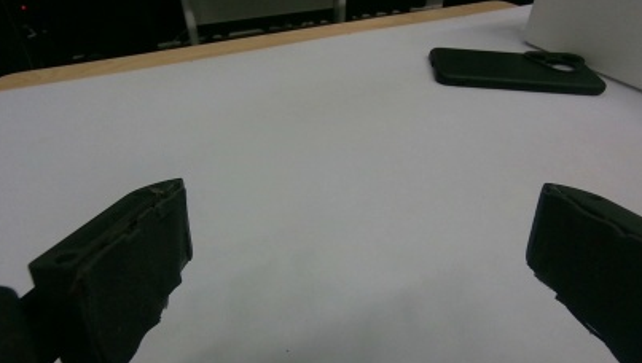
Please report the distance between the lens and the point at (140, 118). About 29 cm.
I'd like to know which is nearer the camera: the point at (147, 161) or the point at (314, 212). The point at (314, 212).
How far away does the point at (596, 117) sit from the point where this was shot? Roughly 30 cm from the viewpoint.
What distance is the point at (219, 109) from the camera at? 30 cm.
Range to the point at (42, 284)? Estimated at 5 cm.
